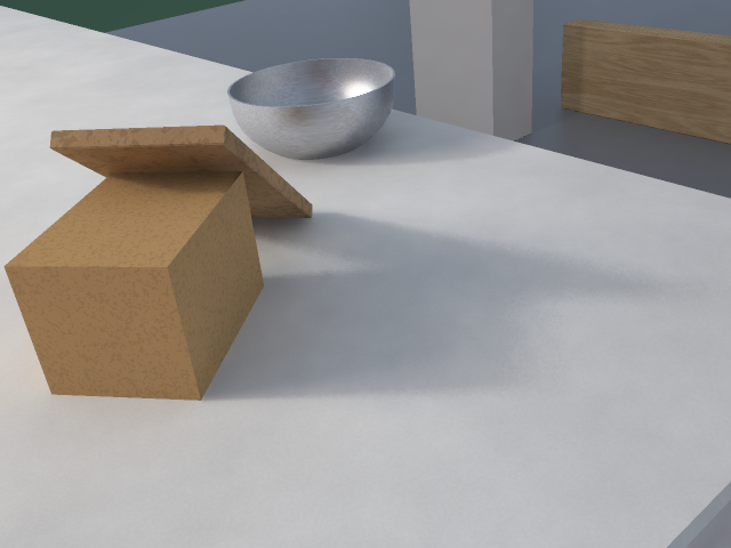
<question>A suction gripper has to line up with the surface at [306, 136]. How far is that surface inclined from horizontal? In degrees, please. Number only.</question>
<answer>70</answer>
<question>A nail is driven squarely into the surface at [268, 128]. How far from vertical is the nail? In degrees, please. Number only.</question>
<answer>79</answer>
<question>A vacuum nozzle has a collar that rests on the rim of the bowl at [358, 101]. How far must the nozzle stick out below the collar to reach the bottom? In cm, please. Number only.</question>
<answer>2.6</answer>
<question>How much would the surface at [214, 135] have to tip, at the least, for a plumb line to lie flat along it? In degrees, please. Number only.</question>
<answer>39</answer>
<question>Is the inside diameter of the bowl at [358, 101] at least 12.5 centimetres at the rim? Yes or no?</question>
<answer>no</answer>
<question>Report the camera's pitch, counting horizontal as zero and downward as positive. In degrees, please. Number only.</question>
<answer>30</answer>
